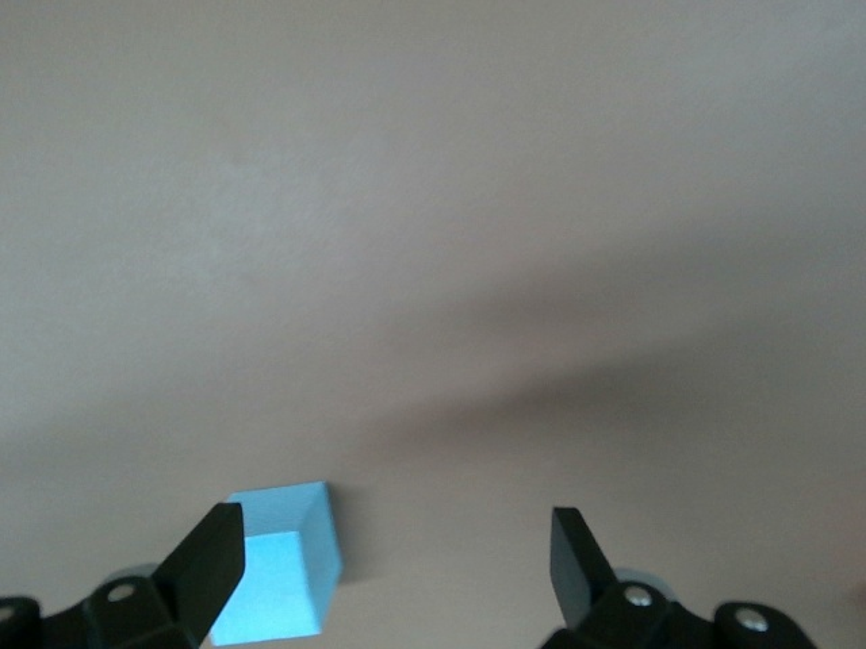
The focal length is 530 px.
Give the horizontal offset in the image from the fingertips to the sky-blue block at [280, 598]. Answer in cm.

Looks like 6.7 cm to the left.

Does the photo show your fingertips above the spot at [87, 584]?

Yes.

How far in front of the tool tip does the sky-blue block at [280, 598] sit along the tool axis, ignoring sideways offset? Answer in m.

Roughly 0.091 m.

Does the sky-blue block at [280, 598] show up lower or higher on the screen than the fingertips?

In the 2D image, the sky-blue block at [280, 598] appears lower than the fingertips.

